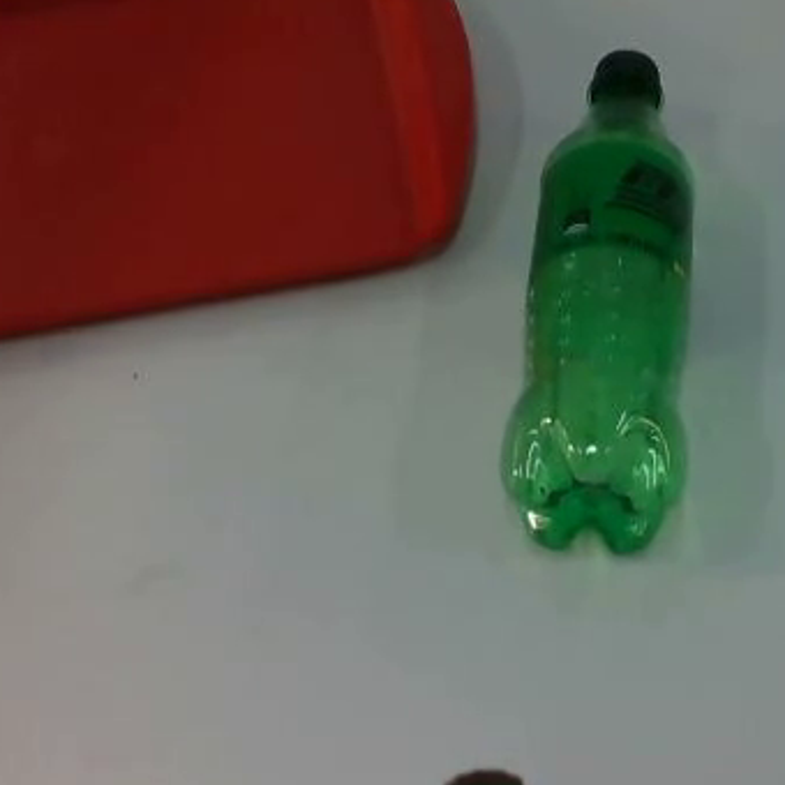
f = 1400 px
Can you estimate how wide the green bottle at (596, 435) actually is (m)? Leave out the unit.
0.057

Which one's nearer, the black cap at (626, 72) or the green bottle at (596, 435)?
green bottle

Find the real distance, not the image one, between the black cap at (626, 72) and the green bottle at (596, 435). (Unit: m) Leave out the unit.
0.212

